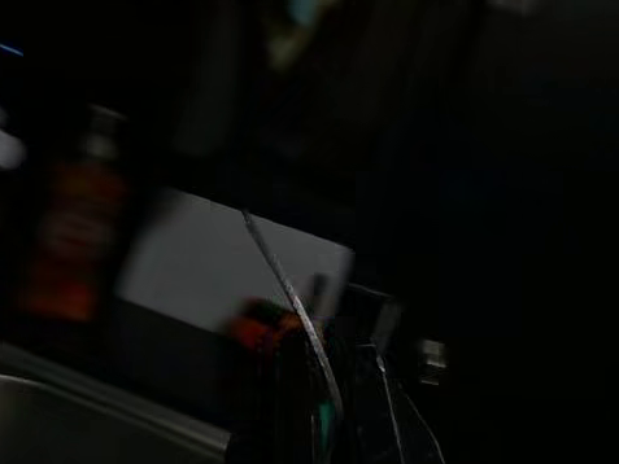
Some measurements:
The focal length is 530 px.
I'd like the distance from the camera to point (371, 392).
3.3 in
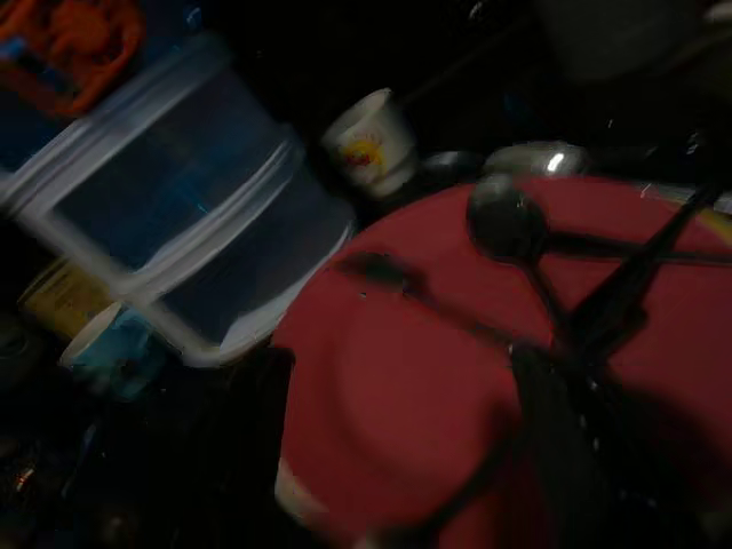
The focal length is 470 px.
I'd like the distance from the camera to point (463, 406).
8.0 in
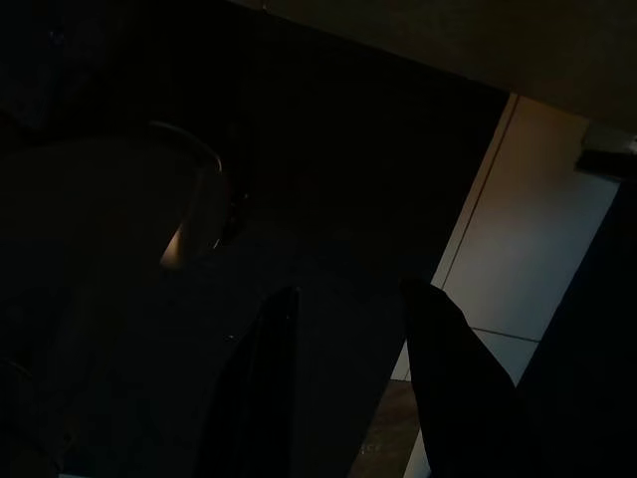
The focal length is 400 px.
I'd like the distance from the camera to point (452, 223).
27.8 in
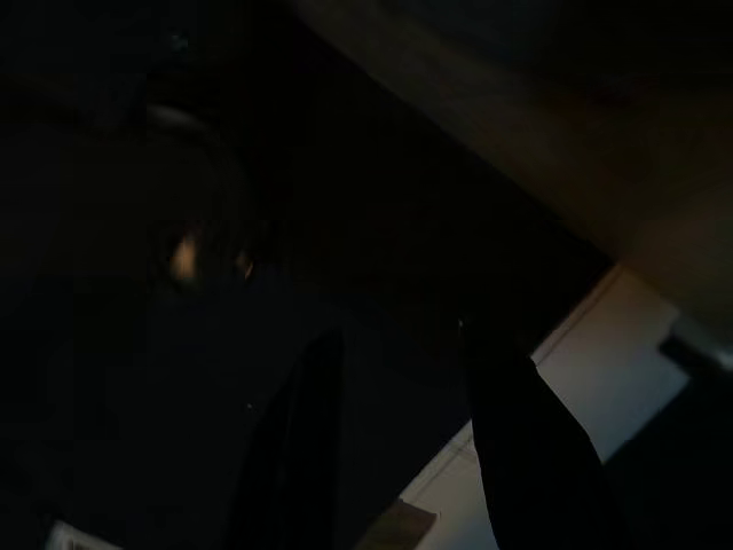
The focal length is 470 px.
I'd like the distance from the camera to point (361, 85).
21.3 in
